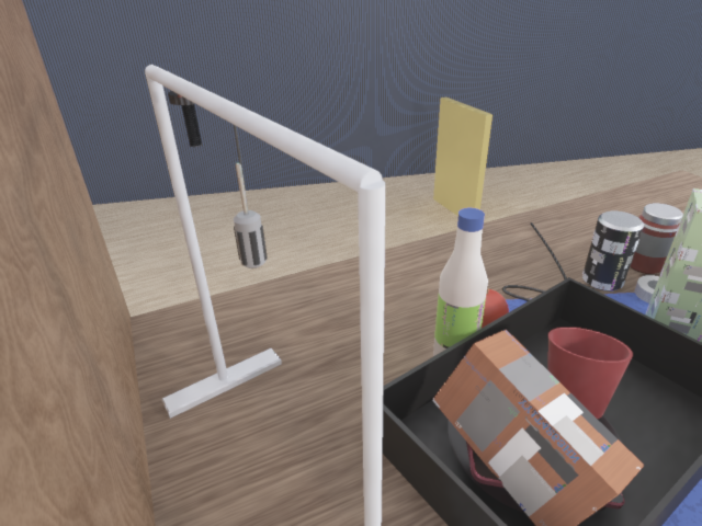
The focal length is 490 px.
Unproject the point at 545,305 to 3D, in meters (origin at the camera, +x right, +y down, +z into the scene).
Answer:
(0.284, 0.062, 0.708)

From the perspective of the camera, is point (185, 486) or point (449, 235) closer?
point (185, 486)

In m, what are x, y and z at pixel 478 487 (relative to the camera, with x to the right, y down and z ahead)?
(0.138, 0.242, 0.524)

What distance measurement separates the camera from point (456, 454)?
0.536 metres

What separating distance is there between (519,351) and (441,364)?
0.435 feet

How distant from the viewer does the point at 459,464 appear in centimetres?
54.8

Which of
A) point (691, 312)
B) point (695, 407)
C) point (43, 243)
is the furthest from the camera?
point (691, 312)

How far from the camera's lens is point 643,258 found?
845 mm

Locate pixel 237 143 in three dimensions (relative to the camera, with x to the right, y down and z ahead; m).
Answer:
(-0.078, -0.082, 0.333)

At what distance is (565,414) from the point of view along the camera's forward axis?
439 mm

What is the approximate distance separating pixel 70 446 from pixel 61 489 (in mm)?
39

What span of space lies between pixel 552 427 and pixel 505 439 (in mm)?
55

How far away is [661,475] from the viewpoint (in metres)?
0.531

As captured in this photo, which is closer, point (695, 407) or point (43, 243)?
point (43, 243)

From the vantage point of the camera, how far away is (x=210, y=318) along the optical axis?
0.596 metres

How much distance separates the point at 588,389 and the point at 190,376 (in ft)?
1.662

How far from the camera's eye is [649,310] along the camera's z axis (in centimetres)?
73.0

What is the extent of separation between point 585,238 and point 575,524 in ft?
2.215

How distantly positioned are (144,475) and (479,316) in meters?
0.431

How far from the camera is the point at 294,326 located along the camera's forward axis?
2.511ft

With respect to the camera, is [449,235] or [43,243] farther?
[449,235]

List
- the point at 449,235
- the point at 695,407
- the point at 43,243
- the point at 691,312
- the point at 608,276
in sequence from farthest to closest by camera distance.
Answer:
the point at 449,235, the point at 608,276, the point at 691,312, the point at 695,407, the point at 43,243

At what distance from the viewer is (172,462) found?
1.847 feet
